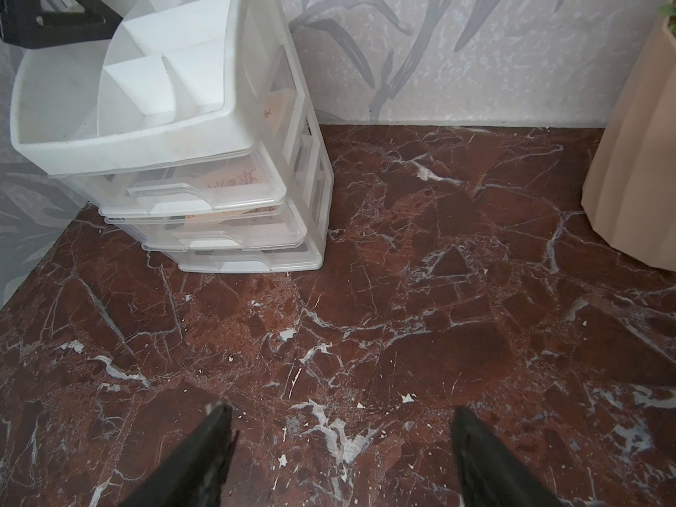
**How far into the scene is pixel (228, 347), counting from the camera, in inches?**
Close to 14.6 in.

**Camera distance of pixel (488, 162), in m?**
0.416 m or so.

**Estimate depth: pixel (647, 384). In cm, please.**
Around 25.9 cm.

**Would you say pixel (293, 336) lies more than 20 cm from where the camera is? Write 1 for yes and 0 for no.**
1

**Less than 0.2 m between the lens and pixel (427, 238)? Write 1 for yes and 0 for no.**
0

